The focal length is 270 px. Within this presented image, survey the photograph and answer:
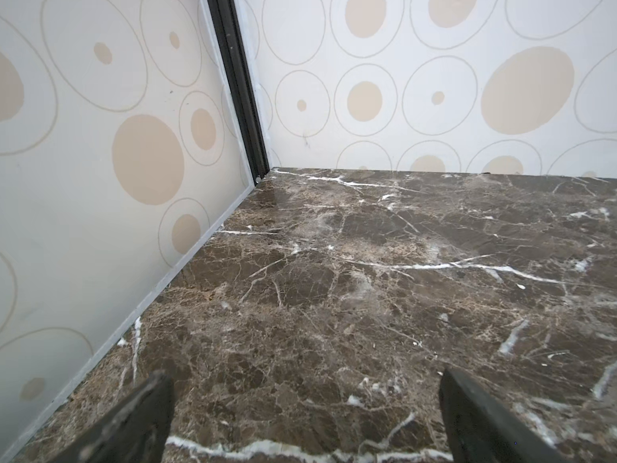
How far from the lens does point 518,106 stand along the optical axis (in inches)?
15.18

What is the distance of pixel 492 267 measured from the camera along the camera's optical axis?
269 millimetres

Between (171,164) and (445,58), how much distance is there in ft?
1.35

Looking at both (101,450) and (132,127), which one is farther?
(132,127)

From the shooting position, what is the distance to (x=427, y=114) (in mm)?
426

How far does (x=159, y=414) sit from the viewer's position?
0.08 metres

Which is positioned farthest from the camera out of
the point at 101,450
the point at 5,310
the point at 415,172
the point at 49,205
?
the point at 415,172

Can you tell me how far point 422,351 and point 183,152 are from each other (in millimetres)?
383

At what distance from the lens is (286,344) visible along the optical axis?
0.766 ft

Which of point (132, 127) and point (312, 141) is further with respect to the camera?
point (312, 141)

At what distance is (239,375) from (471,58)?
1.522 ft

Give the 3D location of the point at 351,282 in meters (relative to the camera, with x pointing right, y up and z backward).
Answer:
(0.045, -0.050, -0.277)

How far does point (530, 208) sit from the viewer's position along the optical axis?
332 millimetres

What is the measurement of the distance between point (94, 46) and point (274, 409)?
364 mm

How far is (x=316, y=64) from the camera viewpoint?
43.8 centimetres

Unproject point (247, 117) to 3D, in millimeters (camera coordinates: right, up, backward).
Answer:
(-113, 197, -497)

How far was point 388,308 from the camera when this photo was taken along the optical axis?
0.25 m

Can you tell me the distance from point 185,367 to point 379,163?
419mm

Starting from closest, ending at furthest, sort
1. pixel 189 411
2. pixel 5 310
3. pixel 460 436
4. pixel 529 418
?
pixel 460 436 < pixel 529 418 < pixel 189 411 < pixel 5 310

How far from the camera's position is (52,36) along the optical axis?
242 mm

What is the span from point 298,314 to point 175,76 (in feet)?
1.12

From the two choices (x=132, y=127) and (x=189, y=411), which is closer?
(x=189, y=411)

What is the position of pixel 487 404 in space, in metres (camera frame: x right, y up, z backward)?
(0.049, -0.045, -0.073)
